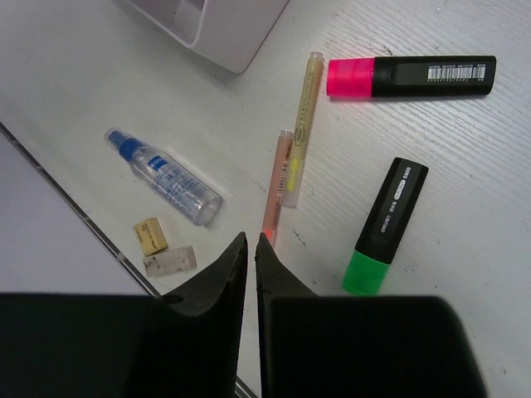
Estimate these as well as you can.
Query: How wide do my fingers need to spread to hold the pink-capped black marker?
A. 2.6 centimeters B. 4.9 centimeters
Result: A
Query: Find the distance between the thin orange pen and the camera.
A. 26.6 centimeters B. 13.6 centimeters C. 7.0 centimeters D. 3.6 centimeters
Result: A
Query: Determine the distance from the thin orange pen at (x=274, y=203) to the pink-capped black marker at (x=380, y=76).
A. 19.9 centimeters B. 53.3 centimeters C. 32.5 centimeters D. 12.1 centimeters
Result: D
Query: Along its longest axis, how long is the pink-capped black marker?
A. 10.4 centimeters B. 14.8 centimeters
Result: A
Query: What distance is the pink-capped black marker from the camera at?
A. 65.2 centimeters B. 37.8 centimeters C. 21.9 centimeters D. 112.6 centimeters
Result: C
